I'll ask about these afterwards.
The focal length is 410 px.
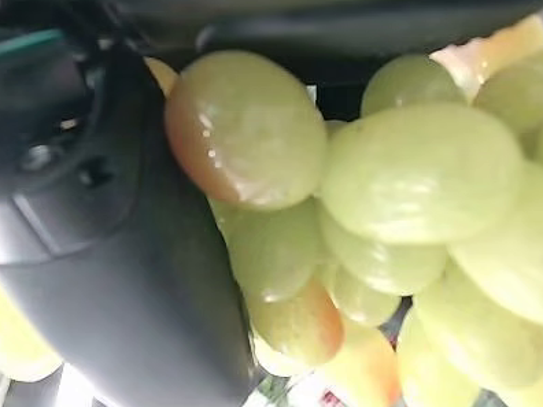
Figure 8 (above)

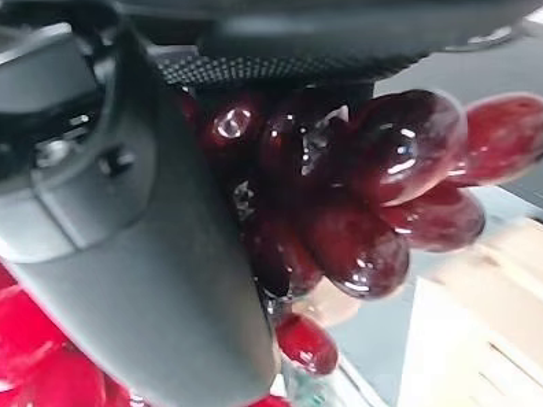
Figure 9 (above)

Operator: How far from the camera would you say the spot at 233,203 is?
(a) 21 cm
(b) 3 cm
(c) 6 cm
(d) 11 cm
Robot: (d) 11 cm
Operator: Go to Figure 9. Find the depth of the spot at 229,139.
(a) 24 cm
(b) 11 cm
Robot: (b) 11 cm
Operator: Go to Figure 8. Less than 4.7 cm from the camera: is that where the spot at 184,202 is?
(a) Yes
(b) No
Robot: (b) No
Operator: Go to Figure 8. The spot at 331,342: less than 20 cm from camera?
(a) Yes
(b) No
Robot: (a) Yes
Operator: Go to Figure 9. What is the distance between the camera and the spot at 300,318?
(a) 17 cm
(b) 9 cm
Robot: (a) 17 cm
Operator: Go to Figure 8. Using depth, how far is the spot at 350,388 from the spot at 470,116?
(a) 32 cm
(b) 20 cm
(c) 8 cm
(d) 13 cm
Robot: (c) 8 cm
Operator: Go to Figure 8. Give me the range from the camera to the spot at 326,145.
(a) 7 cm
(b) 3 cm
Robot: (a) 7 cm
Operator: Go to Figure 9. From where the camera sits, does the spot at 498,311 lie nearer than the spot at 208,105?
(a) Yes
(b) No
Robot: (b) No
